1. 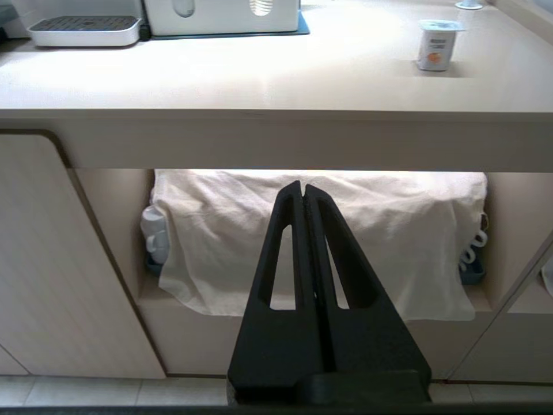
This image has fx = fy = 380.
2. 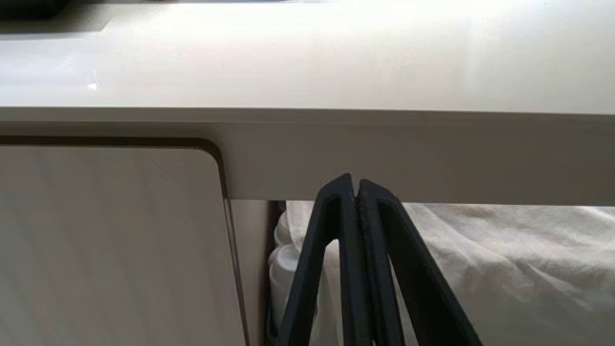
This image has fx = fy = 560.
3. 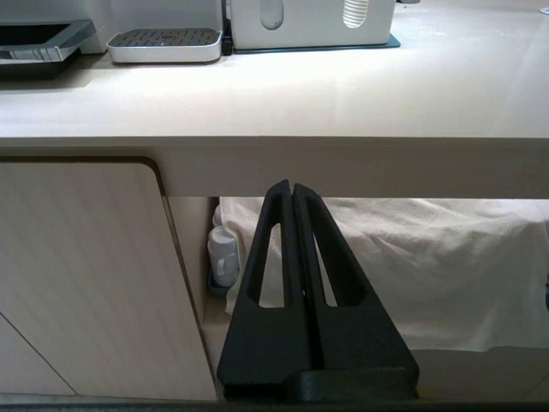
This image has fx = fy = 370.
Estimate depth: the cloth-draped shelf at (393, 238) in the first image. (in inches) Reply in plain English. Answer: I'd say 31.8 inches.
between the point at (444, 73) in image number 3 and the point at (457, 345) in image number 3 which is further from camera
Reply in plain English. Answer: That's the point at (457, 345) in image number 3.
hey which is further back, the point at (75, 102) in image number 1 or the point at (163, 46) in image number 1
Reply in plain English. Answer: My answer is the point at (163, 46) in image number 1.
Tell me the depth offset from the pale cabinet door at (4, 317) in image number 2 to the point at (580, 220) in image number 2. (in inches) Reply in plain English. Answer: About 5.5 inches.
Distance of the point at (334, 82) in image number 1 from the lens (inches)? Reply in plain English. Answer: Close to 22.0 inches.
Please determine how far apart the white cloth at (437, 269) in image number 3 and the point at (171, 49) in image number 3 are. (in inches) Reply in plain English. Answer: The distance is about 25.7 inches.
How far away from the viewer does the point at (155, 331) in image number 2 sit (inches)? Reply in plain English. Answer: Looks like 25.2 inches.
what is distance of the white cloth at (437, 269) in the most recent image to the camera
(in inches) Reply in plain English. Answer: It's 30.4 inches away.
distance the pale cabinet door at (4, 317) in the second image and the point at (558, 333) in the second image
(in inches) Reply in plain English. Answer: Straight line: 28.1 inches.
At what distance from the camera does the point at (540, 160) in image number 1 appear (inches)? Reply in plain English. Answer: Its depth is about 21.6 inches.
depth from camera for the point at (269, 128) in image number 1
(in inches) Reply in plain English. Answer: I'd estimate 20.3 inches.
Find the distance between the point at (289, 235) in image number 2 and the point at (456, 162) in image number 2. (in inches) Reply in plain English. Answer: Straight line: 13.9 inches.
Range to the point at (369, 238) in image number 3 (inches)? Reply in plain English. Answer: It's 30.4 inches away.
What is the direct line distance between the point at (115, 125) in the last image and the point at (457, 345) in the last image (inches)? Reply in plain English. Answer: Estimated: 30.8 inches.
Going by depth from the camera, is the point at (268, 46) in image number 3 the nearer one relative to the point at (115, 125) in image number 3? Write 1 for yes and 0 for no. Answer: 0
